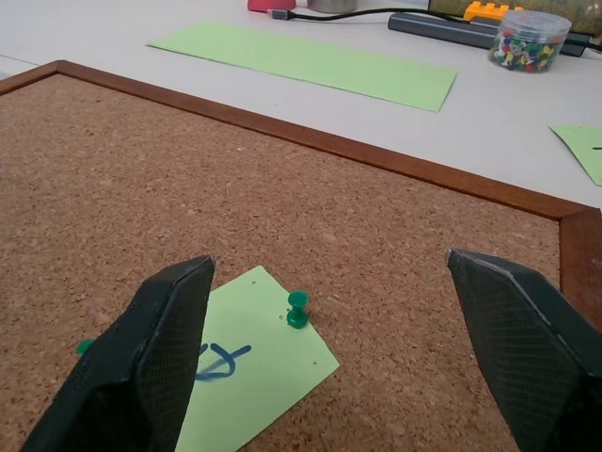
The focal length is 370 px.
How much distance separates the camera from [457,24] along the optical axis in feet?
1.349

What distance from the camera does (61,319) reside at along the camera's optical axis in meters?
0.134

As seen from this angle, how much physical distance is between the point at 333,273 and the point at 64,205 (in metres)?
0.133

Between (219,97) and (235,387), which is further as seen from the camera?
(219,97)

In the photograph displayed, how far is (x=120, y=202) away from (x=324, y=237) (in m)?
0.101

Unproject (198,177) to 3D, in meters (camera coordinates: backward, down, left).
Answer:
(-0.197, -0.028, 0.052)

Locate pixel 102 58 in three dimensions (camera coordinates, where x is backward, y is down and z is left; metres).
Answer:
(-0.340, -0.159, 0.180)

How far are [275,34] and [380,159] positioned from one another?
0.273 metres

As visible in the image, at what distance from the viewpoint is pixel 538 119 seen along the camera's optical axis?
0.285m

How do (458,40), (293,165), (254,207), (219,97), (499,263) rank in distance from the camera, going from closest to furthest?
(499,263) < (254,207) < (293,165) < (219,97) < (458,40)

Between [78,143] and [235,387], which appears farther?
[78,143]

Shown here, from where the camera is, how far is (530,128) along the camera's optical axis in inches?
10.74

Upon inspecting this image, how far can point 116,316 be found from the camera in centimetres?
13.5

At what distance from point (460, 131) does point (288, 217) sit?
164 mm

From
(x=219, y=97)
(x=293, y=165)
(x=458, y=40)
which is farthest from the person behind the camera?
(x=458, y=40)

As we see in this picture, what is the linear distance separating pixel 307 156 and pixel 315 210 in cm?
4.7

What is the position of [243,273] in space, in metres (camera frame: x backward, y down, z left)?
(-0.152, 0.018, 0.022)

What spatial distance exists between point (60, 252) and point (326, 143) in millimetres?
148

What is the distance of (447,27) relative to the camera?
407 mm

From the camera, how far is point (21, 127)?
22.8cm

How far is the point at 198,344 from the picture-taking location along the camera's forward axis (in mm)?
93

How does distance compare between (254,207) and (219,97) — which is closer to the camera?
(254,207)

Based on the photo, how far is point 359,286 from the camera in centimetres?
14.9
